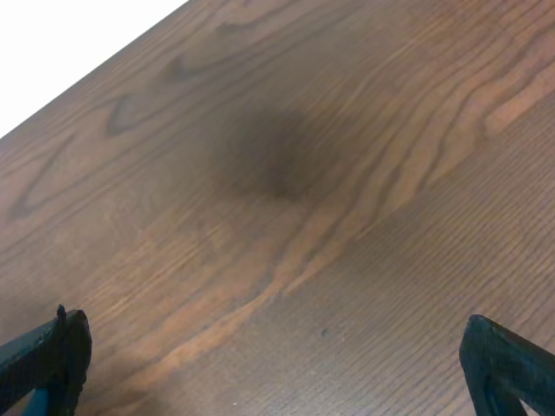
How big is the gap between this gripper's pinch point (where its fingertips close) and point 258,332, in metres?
0.23

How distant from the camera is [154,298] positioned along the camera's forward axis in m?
0.34

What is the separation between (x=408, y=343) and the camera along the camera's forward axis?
28.7cm

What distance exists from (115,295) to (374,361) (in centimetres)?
23.7

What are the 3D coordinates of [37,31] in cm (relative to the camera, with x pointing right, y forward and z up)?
(-24.2, 37.2, 17.8)

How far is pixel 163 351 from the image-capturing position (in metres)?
0.32

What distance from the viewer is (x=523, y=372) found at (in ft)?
0.23

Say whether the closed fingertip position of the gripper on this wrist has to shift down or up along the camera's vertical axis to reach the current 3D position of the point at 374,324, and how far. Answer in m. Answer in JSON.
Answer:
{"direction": "down", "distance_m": 0.057}

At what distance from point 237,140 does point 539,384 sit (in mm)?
335

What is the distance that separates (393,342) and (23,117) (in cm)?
46.2

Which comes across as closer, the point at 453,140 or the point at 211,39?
the point at 453,140

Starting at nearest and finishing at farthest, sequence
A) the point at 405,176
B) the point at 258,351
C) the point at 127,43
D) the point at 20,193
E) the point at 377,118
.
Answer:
the point at 258,351
the point at 405,176
the point at 377,118
the point at 20,193
the point at 127,43

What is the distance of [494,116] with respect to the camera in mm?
330

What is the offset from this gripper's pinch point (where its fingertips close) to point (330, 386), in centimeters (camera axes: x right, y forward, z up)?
(4.1, 19.4, -10.3)

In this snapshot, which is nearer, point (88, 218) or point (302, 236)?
point (302, 236)

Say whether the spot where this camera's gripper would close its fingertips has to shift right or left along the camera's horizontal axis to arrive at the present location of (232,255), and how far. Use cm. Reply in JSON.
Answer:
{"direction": "left", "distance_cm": 3.9}

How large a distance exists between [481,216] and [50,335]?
31.2 centimetres

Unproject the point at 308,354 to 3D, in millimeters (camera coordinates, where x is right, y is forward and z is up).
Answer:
(25, 299, -117)

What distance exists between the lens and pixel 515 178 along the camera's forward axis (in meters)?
0.31

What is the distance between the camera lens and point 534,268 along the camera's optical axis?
28.6cm

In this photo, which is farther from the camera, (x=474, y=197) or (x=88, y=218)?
(x=88, y=218)

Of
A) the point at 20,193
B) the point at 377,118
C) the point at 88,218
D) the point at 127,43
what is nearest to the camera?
the point at 377,118

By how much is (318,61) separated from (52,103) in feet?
1.03

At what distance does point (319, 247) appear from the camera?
0.32 metres

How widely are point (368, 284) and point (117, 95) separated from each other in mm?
342

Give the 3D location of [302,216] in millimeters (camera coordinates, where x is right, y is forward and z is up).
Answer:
(22, 336, -8)

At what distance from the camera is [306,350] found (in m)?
0.30
